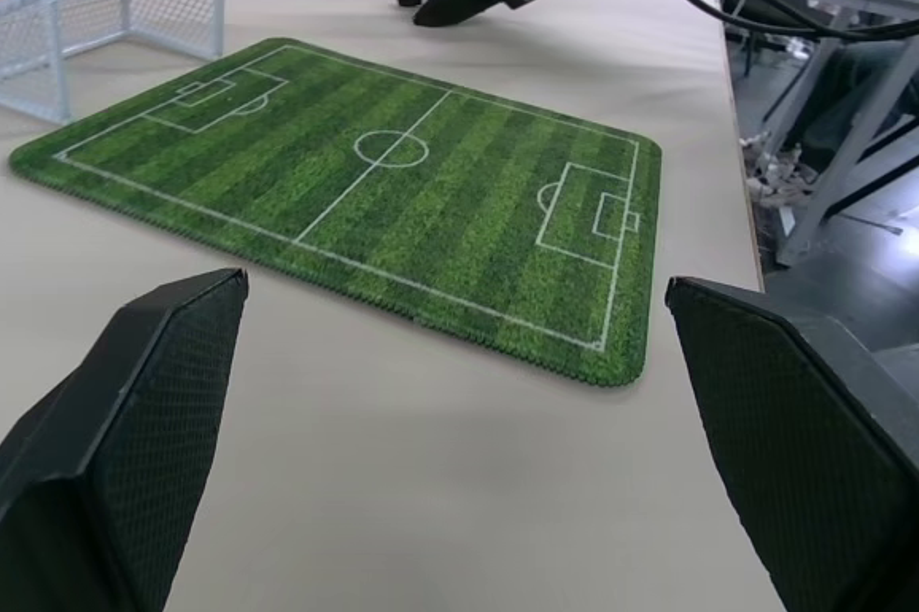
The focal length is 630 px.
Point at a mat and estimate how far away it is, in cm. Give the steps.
Position in the image: (383, 182)
Endpoints: (145, 92), (652, 274)
Apparent span = √((652 - 145)² + (274 - 92)²) = 539 px
Real span ≈ 23.0 cm
Distance = focal length · real span / apparent span = 630 · 23.0 / 539 = 26.9 cm
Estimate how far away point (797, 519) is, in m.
0.068
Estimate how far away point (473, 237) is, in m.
0.231
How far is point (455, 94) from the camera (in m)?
0.344
